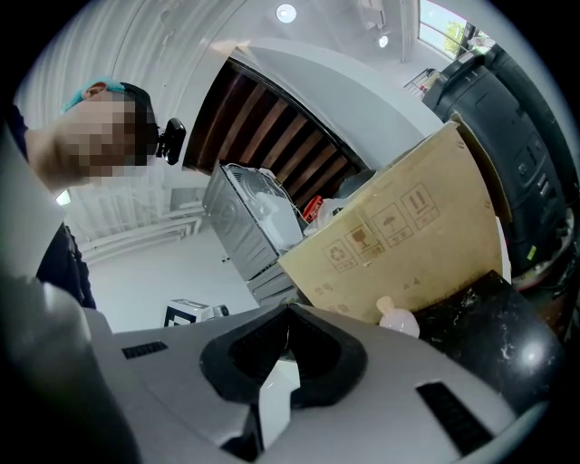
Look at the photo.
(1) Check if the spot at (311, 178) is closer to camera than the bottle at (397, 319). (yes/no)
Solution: No
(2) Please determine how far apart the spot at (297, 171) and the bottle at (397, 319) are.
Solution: Estimated: 1.97 m.
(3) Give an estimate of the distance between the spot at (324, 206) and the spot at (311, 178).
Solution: That's roughly 1.53 m.
